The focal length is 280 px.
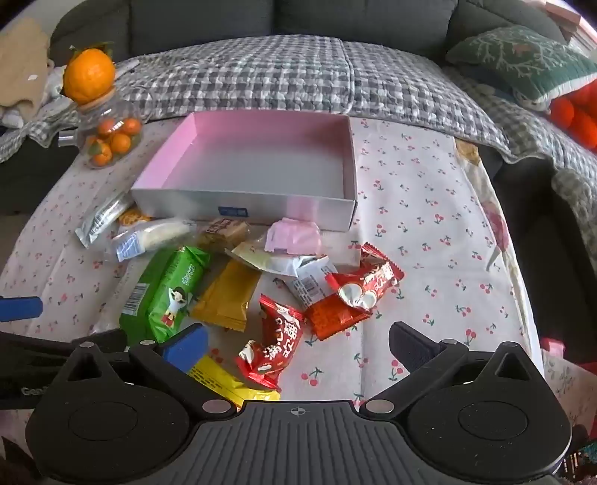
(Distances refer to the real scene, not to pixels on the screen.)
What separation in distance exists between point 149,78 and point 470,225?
699 millimetres

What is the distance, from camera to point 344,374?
21.1cm

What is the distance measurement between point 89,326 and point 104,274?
66mm

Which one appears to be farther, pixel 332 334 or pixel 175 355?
pixel 332 334

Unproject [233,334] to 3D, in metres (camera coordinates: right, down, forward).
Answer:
(-0.057, 0.066, 0.229)

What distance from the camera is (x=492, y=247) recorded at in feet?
0.951

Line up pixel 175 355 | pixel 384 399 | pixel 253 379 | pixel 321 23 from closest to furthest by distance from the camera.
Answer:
pixel 384 399, pixel 175 355, pixel 253 379, pixel 321 23

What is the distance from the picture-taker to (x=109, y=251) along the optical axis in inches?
9.73

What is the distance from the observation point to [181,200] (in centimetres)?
27.7

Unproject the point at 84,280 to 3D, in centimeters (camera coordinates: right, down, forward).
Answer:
(-25.7, 2.7, 26.2)

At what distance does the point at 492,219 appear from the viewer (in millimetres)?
320

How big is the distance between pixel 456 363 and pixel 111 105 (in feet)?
1.783

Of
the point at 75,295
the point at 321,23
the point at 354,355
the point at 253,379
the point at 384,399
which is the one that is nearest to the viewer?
the point at 384,399

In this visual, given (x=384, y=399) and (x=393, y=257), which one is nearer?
(x=384, y=399)

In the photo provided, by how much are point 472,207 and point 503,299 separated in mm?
144

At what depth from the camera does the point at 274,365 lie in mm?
196

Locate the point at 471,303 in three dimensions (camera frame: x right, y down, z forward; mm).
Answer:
(177, 47, 246)

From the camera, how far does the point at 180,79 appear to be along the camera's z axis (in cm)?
43.1

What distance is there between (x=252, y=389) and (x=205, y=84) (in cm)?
50.0

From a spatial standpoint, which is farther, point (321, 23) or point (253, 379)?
point (321, 23)

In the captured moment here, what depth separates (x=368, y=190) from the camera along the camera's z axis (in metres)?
0.338

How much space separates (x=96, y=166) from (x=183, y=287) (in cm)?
36.6

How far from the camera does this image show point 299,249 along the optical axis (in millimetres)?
206
